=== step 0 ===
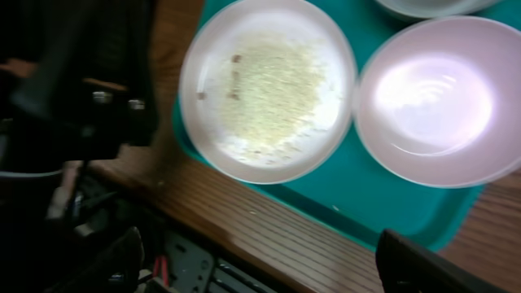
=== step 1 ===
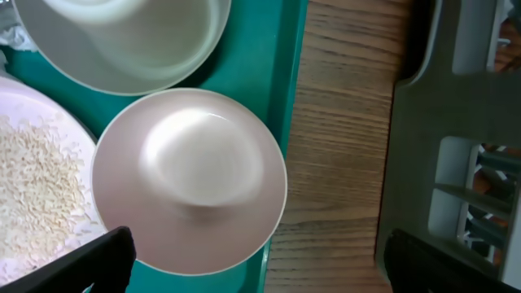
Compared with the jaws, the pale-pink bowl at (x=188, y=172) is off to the left.
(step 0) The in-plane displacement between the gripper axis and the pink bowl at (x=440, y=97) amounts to 6 inches to the right and 1 inch up.
